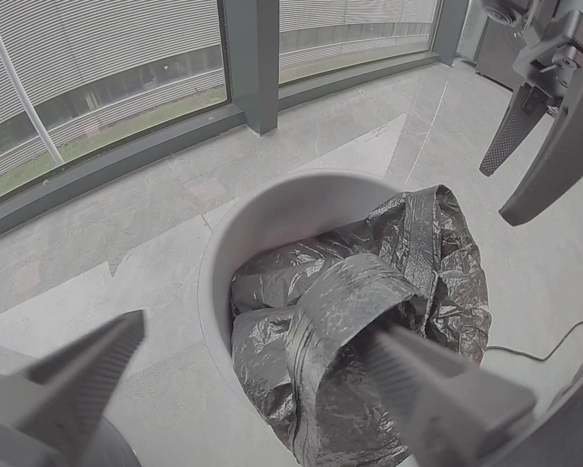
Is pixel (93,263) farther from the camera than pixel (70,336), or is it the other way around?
pixel (93,263)
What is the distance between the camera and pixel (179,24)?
42.8 cm
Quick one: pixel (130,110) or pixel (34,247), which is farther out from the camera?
pixel (130,110)
